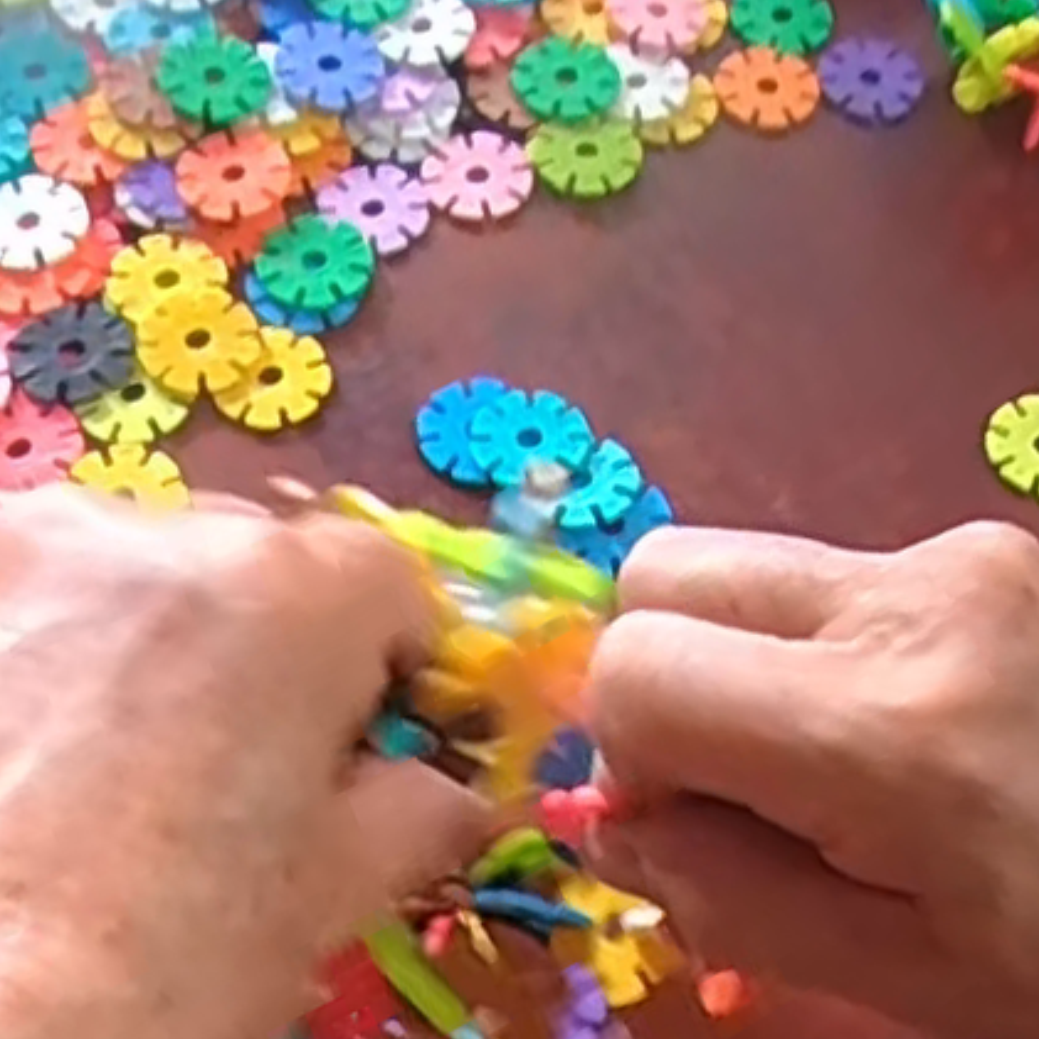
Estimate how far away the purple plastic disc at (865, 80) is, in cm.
46.7
